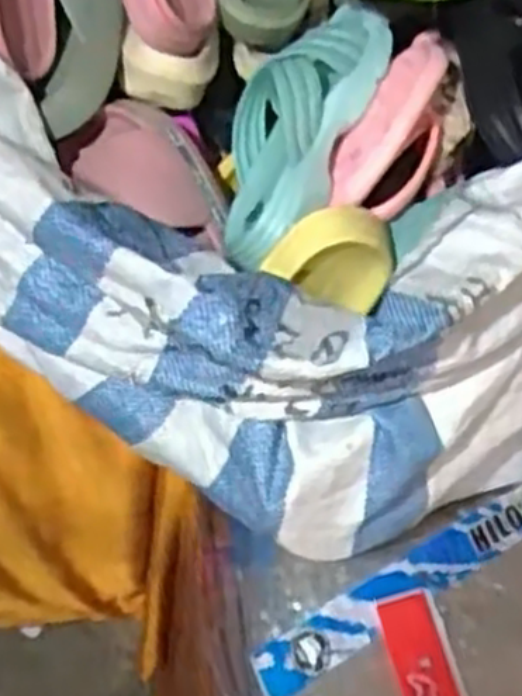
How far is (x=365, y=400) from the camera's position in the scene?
67.2 cm

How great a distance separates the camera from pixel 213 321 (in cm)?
58.4

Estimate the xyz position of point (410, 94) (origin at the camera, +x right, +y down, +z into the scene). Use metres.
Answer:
(0.109, -0.185, 0.702)

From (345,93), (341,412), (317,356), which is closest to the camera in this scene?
(317,356)

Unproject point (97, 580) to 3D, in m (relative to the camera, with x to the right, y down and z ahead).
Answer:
(-0.203, 0.284, 1.316)

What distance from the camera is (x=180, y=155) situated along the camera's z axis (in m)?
0.79

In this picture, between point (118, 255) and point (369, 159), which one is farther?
point (369, 159)

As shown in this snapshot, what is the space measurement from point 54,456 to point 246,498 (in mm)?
411

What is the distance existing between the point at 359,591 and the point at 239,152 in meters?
0.35

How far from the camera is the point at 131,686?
1.42 metres

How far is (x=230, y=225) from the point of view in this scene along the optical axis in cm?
77.0

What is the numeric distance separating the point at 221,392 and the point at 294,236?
4.74 inches

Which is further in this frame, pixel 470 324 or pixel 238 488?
pixel 238 488

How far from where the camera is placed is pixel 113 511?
1.15 metres

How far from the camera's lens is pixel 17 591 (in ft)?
4.41

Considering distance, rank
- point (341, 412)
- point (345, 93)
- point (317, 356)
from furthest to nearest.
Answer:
1. point (345, 93)
2. point (341, 412)
3. point (317, 356)

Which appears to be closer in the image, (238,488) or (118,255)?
(118,255)

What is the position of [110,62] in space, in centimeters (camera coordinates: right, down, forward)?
(-13.1, -24.7, 83.5)

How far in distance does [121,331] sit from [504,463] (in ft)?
1.09

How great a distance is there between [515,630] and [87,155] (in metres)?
0.49

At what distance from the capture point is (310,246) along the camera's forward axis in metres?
0.69

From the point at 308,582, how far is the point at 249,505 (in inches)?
3.89

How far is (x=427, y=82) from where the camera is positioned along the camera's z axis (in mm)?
703
